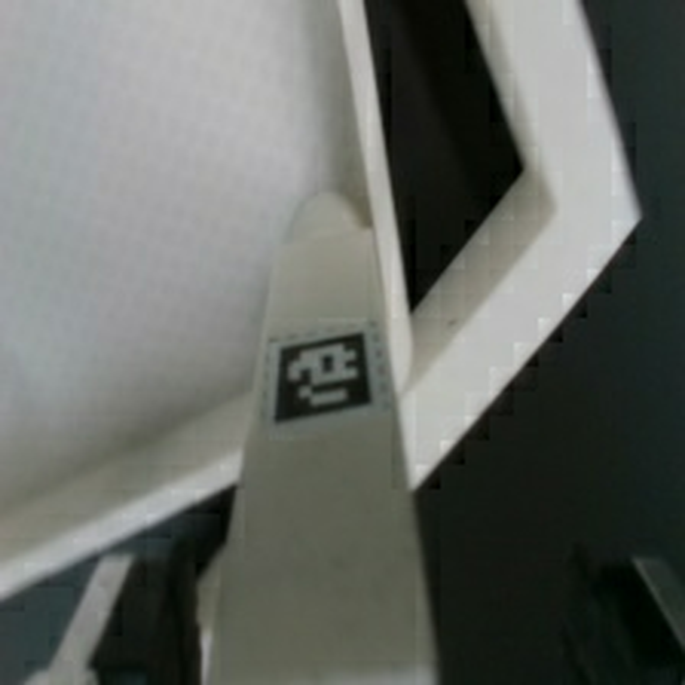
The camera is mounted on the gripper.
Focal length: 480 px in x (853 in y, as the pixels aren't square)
From this vantage point, how far off is the surface at (564, 221)? [mm] -> 154 mm.
From this vantage point, how far off is the surface at (246, 340)? [mm] -> 186 mm.
From this vantage point, how far off is the surface at (307, 380)? [mm] -> 104 mm.
From this vantage point, how far off is the surface at (655, 292)? [mm] -> 192 mm.
From this vantage point, how far off is the surface at (347, 191)? [mm] -> 174 mm.
